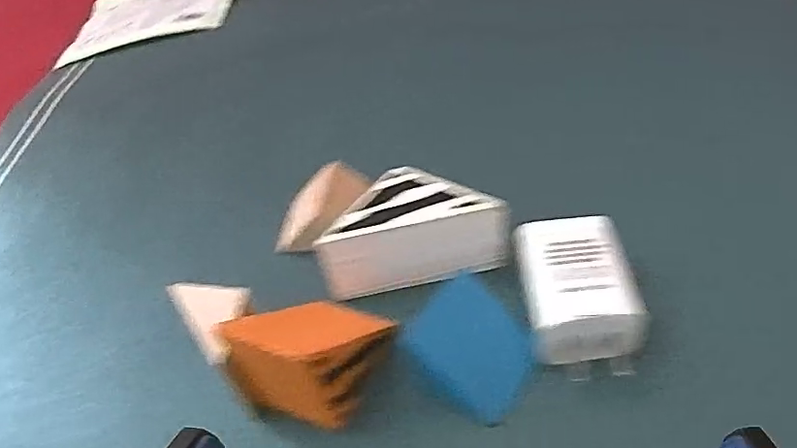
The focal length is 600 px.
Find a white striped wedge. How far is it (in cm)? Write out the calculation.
Pixel: (410, 233)
Endpoints: (313, 247), (507, 205)
Size in pixels = sqrt((507 - 313)^2 + (247 - 205)^2) = 198 px
True size ≈ 6.2 cm
Depth = focal length * true size / size in pixels = 600 * 6.2 / 198 = 18.8 cm
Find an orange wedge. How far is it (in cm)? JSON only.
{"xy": [312, 362], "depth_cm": 14.7}
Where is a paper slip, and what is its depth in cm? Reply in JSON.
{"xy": [151, 18], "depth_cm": 38.2}
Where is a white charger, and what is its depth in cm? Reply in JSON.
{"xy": [581, 287], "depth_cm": 17.4}
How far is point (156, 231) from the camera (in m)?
0.232
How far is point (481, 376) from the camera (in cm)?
16.8
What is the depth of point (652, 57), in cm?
30.8
